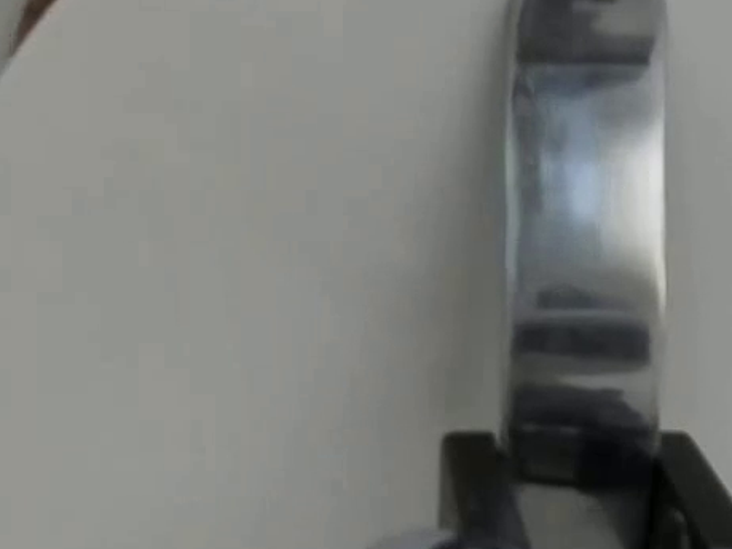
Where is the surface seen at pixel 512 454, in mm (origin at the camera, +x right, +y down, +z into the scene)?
(21, 25, 164)

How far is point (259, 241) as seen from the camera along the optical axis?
0.184 m

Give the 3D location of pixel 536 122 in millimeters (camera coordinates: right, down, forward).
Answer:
(24, -21, 165)

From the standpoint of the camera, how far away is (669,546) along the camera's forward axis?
0.148 metres

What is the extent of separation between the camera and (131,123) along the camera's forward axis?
0.177m

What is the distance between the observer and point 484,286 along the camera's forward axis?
18.7cm

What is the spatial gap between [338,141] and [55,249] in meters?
0.048

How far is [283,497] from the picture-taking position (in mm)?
202

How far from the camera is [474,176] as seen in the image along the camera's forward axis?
18.0cm

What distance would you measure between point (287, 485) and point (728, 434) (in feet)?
0.247

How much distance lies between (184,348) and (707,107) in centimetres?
8.9

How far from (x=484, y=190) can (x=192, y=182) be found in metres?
0.045

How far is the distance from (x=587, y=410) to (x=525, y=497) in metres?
0.015

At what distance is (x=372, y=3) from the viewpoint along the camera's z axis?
0.559 ft

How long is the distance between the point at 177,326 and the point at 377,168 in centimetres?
4.2

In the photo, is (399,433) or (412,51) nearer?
(412,51)

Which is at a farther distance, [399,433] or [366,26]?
[399,433]

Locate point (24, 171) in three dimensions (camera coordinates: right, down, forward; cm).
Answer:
(-5.2, -1.5, 18.0)

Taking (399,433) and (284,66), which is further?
(399,433)

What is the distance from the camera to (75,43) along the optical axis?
0.173 metres

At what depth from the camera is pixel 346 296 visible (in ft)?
0.617
